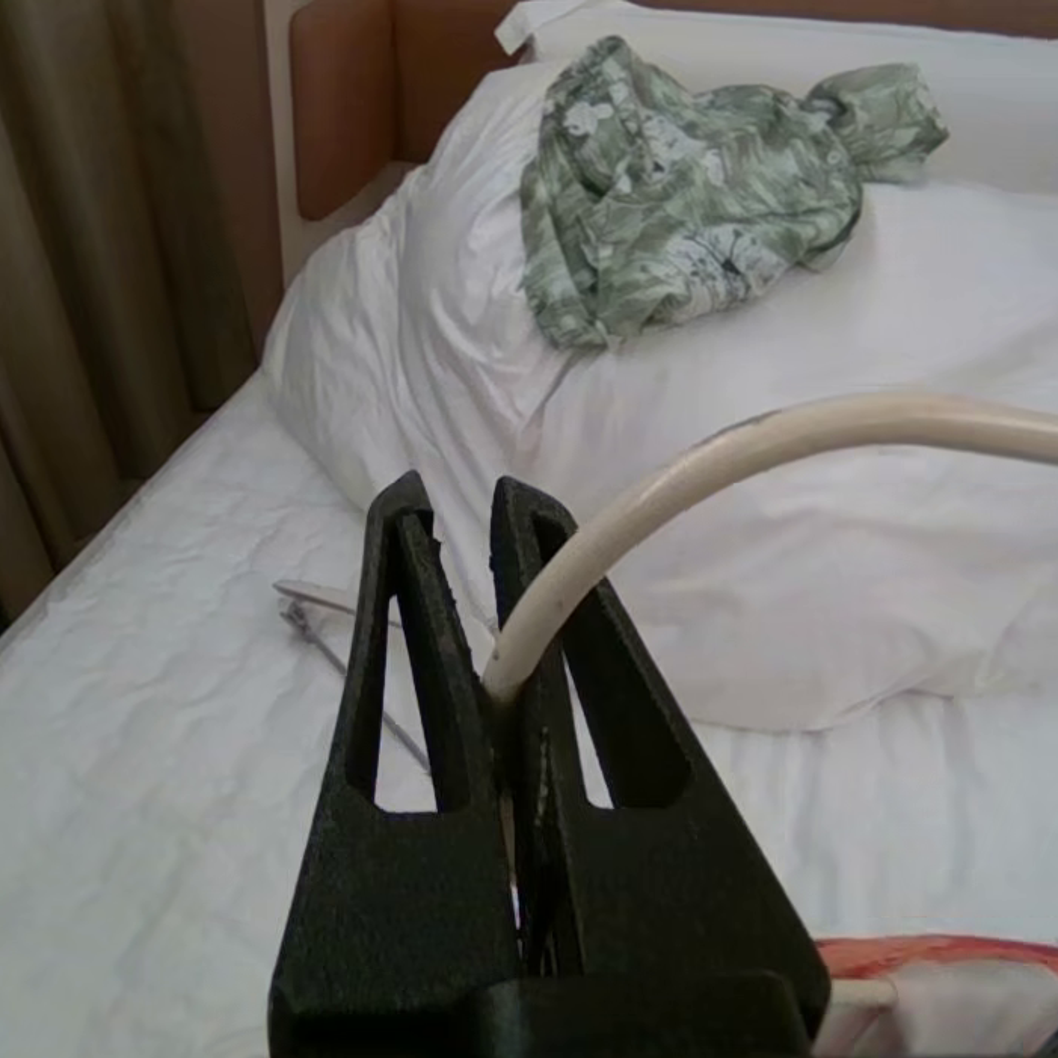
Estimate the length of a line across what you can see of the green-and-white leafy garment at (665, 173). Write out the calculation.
True size ~ 43.4 cm
Opposite edges: (521, 221), (925, 87)
Apparent size = sqrt((925 - 521)**2 + (221 - 87)**2) = 426 px
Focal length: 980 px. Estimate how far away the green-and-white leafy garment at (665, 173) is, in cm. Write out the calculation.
Depth = focal length * true size / apparent size = 980 * 43.4 / 426 = 99.8 cm
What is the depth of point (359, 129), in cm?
151.2
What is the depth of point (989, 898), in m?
0.81
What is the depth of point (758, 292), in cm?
88.1
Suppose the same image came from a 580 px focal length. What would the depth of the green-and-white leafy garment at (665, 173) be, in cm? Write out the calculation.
Depth = focal length * true size / apparent size = 580 * 43.4 / 426 = 59.1 cm
